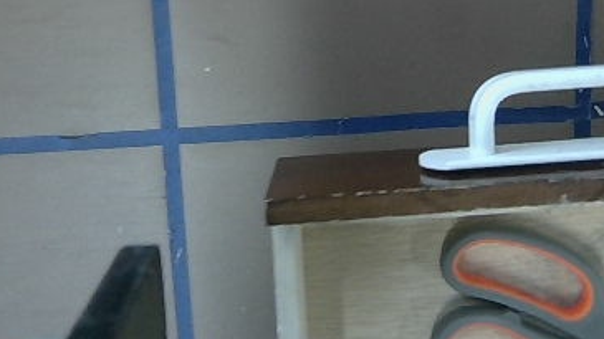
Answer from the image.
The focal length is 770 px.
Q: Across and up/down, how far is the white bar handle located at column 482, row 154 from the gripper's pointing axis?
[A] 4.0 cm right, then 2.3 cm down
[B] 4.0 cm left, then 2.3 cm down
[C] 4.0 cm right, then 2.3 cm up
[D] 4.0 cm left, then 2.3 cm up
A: A
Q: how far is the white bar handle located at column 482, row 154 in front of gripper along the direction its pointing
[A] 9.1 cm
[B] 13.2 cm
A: B
